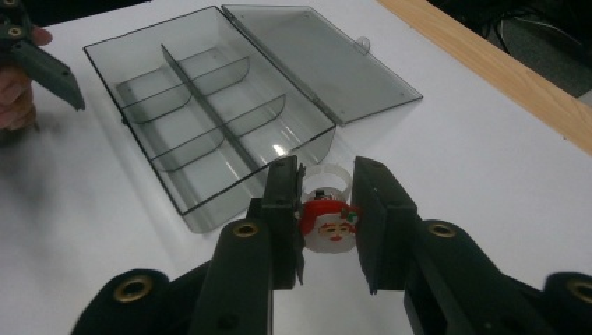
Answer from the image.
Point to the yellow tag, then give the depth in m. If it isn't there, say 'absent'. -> absent
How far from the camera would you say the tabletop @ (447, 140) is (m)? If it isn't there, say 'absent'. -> roughly 0.276 m
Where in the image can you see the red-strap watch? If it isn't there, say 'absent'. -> absent
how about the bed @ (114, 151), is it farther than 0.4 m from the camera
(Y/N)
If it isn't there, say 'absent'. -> absent
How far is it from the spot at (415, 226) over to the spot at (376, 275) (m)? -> roughly 0.017 m
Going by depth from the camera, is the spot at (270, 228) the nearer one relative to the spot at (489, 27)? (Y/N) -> Y
